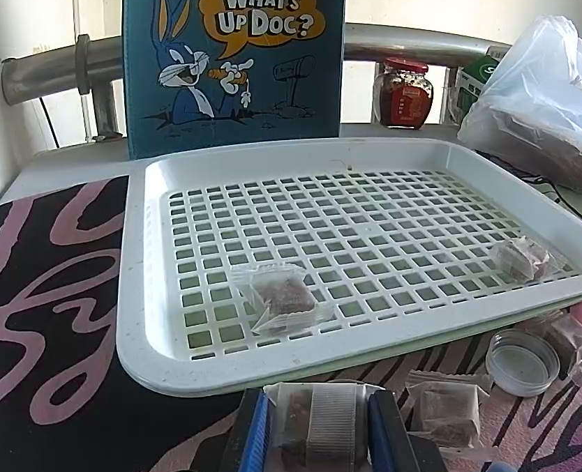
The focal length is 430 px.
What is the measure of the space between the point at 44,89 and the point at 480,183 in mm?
526

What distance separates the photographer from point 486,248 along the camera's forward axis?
0.918ft

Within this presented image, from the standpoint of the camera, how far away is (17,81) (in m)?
0.446

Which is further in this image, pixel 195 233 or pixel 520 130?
pixel 520 130

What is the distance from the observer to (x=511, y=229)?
1.013 feet

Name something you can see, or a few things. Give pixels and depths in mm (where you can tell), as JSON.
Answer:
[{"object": "white tray", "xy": [370, 332], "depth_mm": 166}, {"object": "clear-wrapped snack", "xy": [321, 429]}]

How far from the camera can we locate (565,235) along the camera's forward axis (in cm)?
28.0

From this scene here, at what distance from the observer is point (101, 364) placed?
195 millimetres

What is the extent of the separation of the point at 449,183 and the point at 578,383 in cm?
23.7

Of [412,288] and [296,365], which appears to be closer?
[296,365]

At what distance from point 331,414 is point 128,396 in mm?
114

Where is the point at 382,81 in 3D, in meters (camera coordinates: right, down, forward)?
(0.128, -0.224, 0.580)

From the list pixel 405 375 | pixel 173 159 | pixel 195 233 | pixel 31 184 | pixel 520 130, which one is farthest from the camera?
pixel 520 130

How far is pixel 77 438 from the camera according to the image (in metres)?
0.155

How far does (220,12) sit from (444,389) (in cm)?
44.4

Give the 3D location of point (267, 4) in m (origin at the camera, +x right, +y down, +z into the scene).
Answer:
(-0.030, -0.269, 0.445)

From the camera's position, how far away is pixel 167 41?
43.0 cm

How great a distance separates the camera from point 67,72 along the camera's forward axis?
1.526ft
